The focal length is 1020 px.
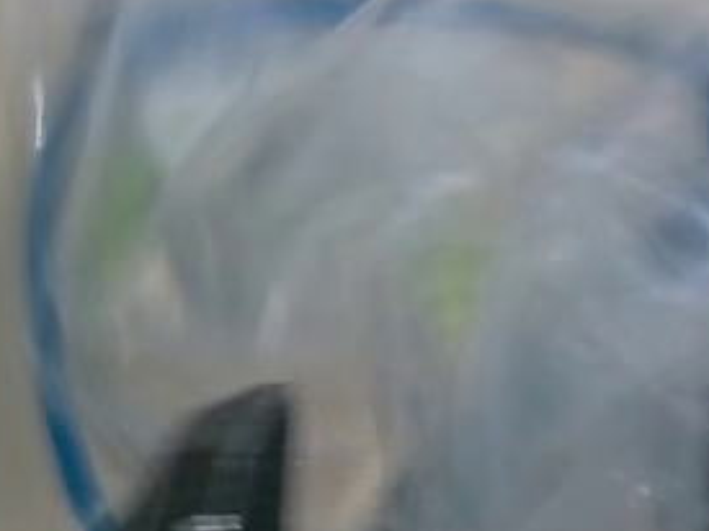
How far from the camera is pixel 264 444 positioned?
8.3cm

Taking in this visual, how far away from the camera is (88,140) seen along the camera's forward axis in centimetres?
19.5

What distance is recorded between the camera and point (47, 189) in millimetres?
189

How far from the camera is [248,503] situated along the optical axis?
7.6 centimetres

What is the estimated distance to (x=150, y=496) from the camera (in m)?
0.078

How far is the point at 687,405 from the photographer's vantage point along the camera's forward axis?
3.18 inches
